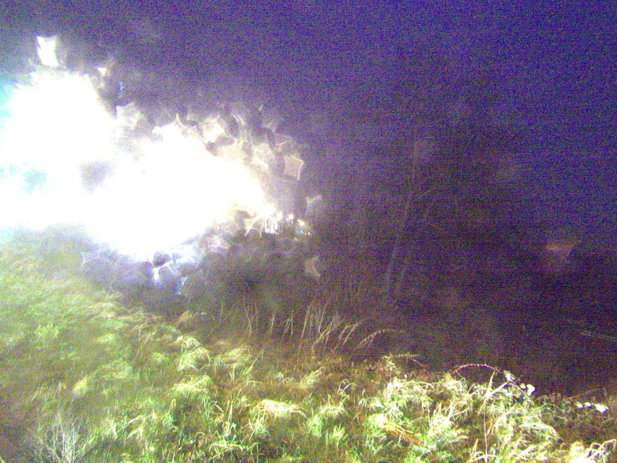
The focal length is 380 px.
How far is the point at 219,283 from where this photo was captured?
29142 millimetres

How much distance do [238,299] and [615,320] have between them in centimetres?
4580

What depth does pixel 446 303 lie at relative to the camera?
26.1 metres

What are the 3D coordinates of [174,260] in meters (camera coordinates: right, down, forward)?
(-9.30, 1.92, 26.14)

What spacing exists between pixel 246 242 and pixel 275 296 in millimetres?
4951

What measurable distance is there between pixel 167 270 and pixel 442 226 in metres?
16.9

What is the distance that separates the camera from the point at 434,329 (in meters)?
22.1

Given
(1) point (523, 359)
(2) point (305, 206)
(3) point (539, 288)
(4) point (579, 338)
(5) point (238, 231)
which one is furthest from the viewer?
(3) point (539, 288)

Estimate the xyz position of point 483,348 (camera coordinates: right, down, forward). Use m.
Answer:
(9.60, 6.19, 21.04)

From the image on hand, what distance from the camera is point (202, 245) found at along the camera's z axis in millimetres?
29990

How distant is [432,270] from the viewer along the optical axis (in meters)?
31.2

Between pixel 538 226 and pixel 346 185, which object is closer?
pixel 538 226

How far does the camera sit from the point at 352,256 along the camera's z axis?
25060mm

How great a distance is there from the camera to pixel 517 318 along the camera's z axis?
1411 inches

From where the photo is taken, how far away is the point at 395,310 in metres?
25.3

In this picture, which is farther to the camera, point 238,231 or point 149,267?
point 238,231

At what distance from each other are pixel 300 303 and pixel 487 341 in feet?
42.7

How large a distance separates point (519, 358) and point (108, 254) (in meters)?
22.5

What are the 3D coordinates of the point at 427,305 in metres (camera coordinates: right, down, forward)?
(7.84, 4.72, 25.23)

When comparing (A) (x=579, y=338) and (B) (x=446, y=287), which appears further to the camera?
(B) (x=446, y=287)

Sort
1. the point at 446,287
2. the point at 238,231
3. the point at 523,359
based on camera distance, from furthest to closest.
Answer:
the point at 238,231 → the point at 446,287 → the point at 523,359

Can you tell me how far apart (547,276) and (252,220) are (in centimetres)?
5955

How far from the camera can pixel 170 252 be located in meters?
27.6
